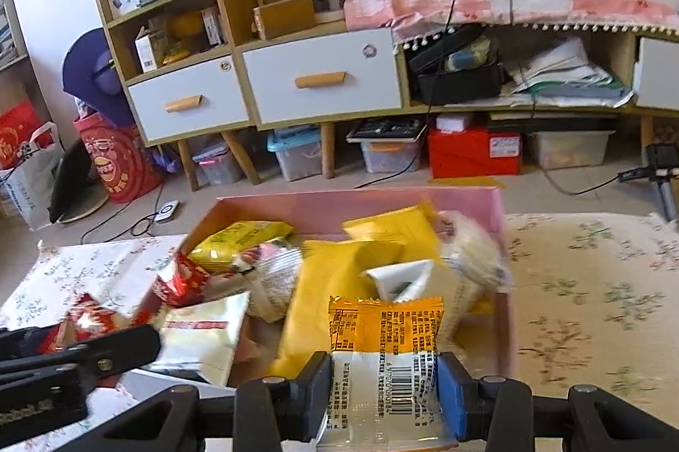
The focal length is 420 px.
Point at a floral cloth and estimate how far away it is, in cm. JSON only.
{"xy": [628, 311], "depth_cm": 26.0}
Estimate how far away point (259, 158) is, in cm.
116.9
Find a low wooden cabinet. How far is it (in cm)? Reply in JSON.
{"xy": [325, 76], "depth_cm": 89.7}
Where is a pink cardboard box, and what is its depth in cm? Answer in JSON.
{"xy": [364, 199], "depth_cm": 34.5}
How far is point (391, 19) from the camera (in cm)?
79.5
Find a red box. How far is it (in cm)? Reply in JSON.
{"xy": [474, 152], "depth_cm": 98.5}
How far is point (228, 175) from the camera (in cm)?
117.4
